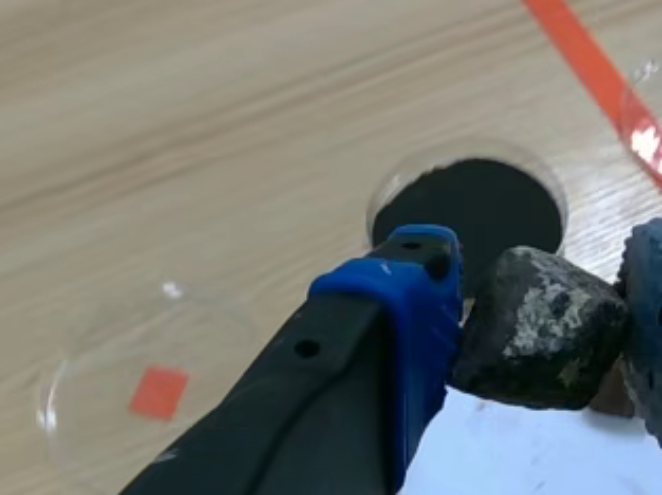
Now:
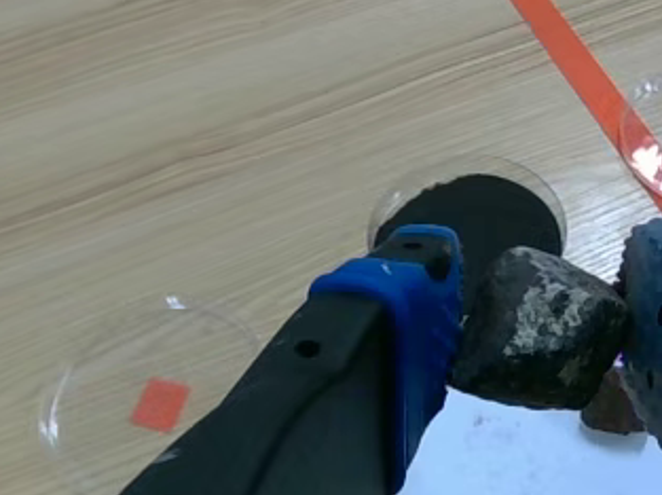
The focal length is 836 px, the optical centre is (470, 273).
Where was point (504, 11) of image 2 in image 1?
out of view
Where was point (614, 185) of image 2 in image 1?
[615, 167]
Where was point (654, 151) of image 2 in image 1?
[652, 132]
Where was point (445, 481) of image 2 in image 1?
[447, 467]
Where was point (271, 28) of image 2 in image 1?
[266, 11]
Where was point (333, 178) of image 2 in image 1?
[330, 163]
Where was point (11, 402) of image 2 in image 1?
[8, 392]
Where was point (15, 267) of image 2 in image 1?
[10, 255]
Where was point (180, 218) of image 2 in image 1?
[176, 205]
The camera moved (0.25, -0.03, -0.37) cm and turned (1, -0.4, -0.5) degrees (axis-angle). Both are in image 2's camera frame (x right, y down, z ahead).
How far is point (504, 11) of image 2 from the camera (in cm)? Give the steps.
Same point in image 1: out of view, so can't triangulate
Estimated depth ≈ 46.7 cm
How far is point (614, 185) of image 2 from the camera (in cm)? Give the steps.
Same point in image 1: (615, 167)
Lens distortion: small
Corrected for the turn = (615, 167) rotated by (-1, 0.4, 0.5) degrees = (622, 183)
Shift in x = 622 − 614 = 8 px, too small to triangulate
Estimated depth ≈ 39.4 cm
